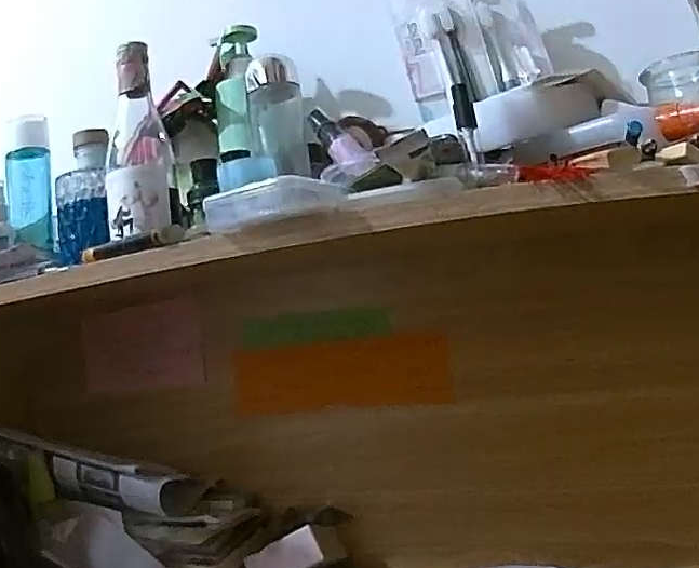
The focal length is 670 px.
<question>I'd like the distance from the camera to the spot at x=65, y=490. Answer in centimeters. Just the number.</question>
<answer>53.4</answer>
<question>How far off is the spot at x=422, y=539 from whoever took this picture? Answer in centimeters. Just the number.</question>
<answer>57.5</answer>
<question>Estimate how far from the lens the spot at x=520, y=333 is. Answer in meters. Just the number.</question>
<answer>0.554</answer>
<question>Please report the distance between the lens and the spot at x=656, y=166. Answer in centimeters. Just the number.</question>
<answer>32.4</answer>
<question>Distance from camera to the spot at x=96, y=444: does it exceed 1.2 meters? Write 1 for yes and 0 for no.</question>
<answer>0</answer>
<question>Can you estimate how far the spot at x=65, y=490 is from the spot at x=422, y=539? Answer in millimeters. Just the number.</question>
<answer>330</answer>
